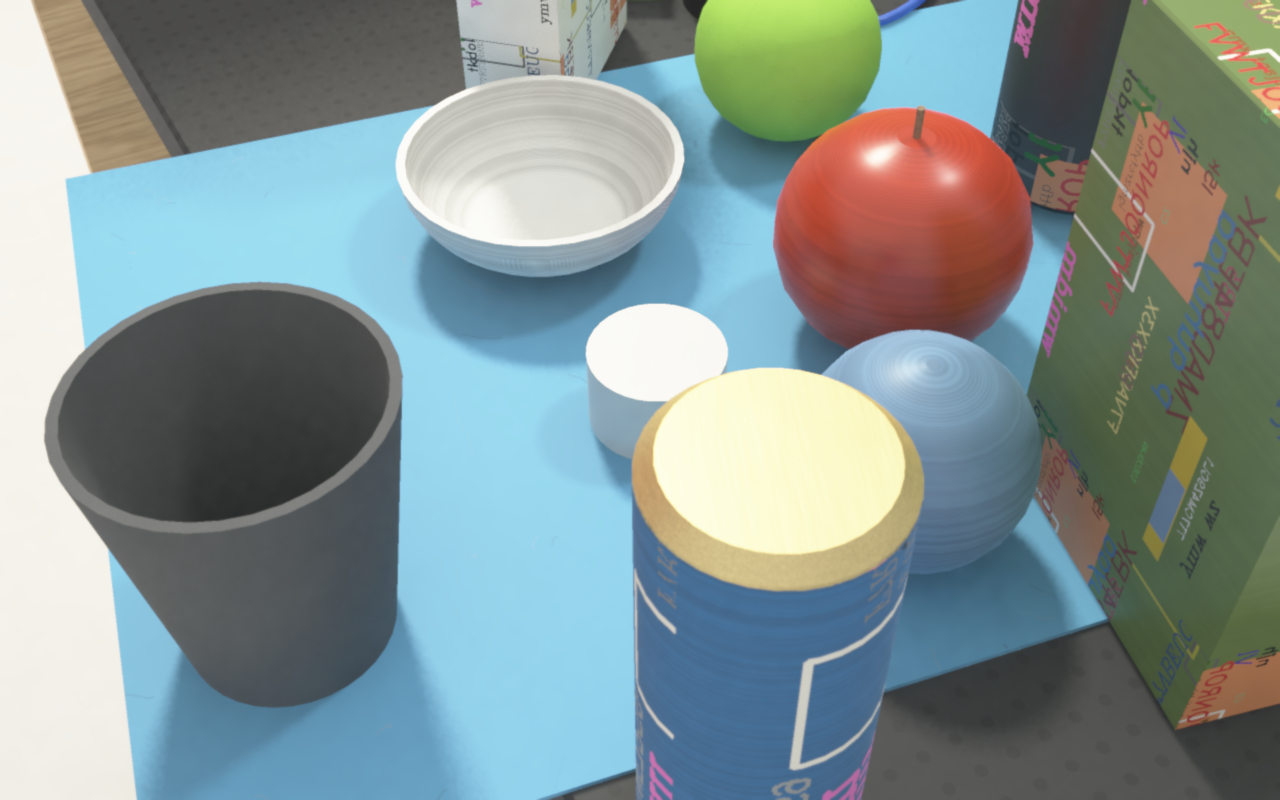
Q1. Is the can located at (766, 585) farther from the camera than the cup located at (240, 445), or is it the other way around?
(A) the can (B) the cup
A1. B

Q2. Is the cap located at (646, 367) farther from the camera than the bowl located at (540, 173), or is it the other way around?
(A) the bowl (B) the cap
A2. A

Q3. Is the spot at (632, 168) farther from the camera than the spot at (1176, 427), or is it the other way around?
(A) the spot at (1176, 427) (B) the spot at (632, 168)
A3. B

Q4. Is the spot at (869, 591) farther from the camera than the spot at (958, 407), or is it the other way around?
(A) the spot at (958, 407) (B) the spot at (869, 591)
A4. A

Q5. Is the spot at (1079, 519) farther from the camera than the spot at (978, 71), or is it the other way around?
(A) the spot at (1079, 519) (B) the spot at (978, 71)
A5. B

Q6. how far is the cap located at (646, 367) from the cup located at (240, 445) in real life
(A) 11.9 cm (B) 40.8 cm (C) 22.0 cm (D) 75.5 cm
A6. A

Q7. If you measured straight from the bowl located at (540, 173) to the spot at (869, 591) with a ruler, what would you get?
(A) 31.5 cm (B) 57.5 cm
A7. A

